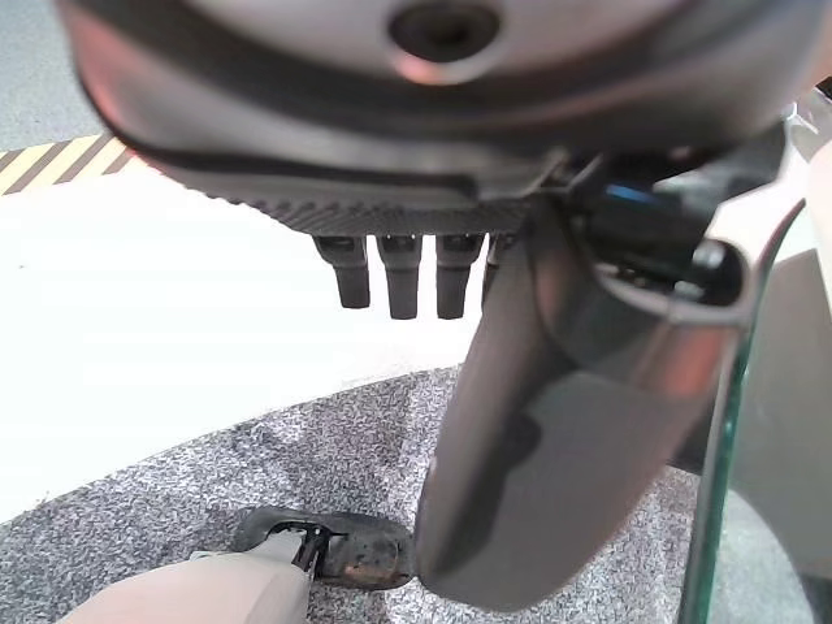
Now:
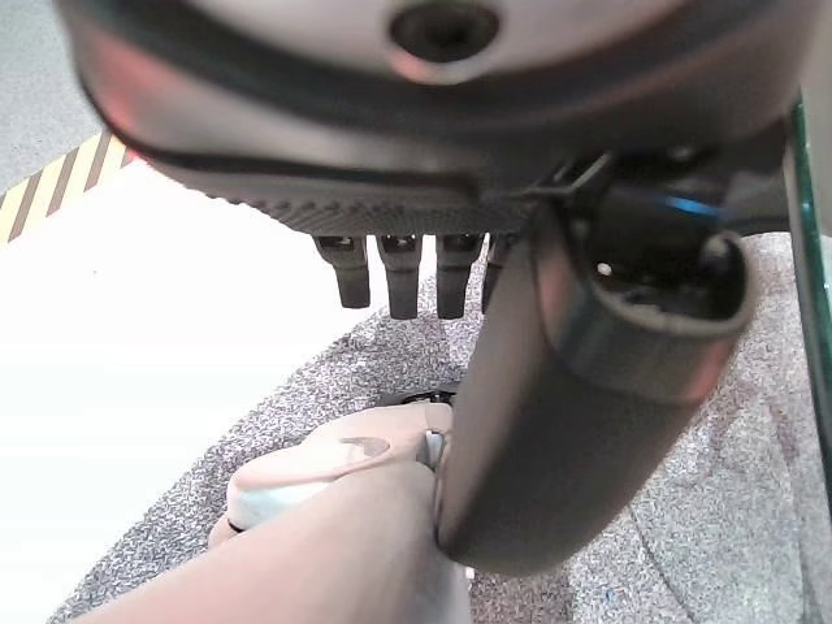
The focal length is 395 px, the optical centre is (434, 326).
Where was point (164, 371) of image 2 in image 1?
[36, 398]
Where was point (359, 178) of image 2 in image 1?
on the gripper
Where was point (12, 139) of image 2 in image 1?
[11, 110]
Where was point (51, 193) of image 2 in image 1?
[21, 174]
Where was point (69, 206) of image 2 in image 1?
[31, 193]
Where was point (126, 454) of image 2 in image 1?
out of view
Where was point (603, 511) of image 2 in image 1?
on the gripper
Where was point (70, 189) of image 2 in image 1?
[42, 177]
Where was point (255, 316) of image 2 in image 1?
[163, 369]
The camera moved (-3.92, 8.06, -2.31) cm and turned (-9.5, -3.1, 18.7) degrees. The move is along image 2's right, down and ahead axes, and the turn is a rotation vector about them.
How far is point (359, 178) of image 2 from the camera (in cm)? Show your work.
Same point in image 1: it moves with the camera, so can't triangulate
Depth by eye ≈ 5.9 cm
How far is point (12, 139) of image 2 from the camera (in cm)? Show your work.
Same point in image 1: (11, 110)
Lens distortion: too large to triangulate
Depth by eye ≈ 55.8 cm
